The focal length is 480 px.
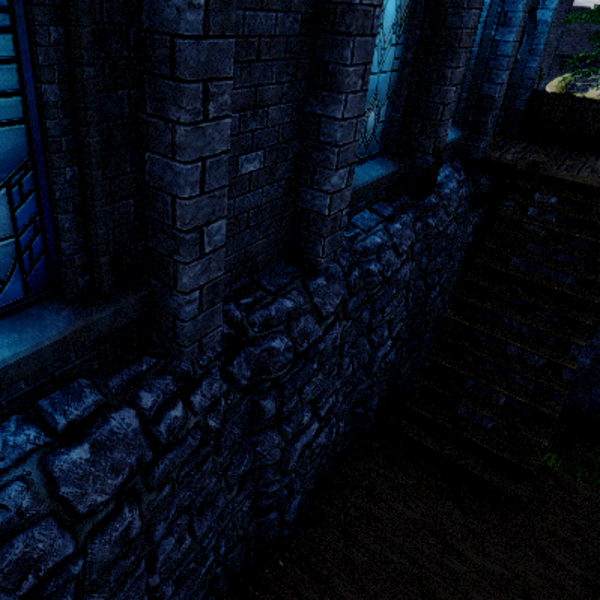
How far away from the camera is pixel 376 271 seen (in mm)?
6210

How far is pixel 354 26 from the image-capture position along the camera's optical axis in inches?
153

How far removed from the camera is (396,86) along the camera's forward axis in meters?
6.17

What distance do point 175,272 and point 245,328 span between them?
135 cm

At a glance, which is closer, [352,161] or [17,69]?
[17,69]

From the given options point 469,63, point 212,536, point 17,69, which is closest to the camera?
point 17,69

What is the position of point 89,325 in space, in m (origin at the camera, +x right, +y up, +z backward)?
(-1.39, -0.16, -3.11)

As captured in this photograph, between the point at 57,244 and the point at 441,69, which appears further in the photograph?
the point at 441,69

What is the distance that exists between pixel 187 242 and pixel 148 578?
2.77 m

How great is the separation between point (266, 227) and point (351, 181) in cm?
103

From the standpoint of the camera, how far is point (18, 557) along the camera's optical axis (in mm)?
2858

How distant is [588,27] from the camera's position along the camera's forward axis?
34481mm

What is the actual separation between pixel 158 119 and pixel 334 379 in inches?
159

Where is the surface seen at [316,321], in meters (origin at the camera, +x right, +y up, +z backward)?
(0.16, -0.19, -5.29)

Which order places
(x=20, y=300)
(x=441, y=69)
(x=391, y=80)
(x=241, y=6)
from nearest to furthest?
(x=20, y=300) < (x=241, y=6) < (x=391, y=80) < (x=441, y=69)

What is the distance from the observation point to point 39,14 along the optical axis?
2162mm

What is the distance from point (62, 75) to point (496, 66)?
8527 millimetres

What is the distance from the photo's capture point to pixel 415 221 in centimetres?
742

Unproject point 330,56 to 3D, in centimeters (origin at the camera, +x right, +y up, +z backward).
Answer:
(27, 220, -411)

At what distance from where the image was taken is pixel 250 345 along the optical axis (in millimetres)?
4575

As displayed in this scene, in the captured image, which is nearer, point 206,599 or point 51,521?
point 51,521

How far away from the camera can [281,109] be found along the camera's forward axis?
13.7 feet

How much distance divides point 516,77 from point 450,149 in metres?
4.07
